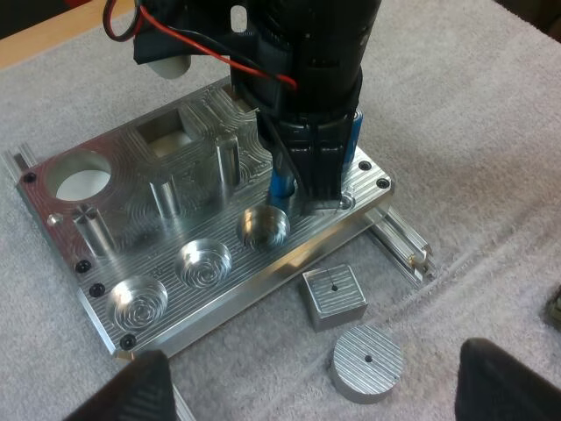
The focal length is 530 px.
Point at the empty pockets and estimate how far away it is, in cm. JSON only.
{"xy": [206, 262], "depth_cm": 38.5}
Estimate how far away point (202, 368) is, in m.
0.400
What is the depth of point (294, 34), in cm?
24.1
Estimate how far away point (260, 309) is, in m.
0.427
